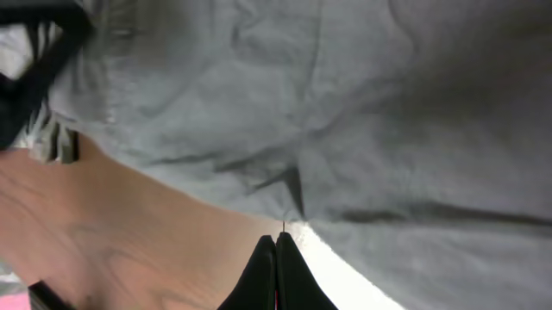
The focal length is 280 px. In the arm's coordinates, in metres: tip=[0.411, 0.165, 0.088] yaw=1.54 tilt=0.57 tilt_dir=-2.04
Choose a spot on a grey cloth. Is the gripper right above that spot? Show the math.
Grey cloth: at (371, 112)
Where the gripper would land: (350, 184)
Offset right in the picture ~ 0.009 m
Offset up in the picture ~ 0.044 m
Picture right, in the arm's axes = (cos(yaw), sin(yaw)) = (cos(1.54), sin(1.54)) = (0.031, 1.000)
Picture up, in the arm's axes = (-sin(yaw), cos(yaw)) = (-1.000, 0.031)
Move = offset right * picture right + offset up * picture up = 0.009 * (0.031, 1.000) + 0.044 * (-1.000, 0.031) = (-0.044, 0.010) m
New position = tip + move = (0.411, 0.165) + (-0.044, 0.010) = (0.367, 0.175) m
Length of the move = sqrt((-0.044)**2 + 0.010**2) = 0.045 m
Lined up (within 0.02 m)? 0.045 >= 0.02, so no
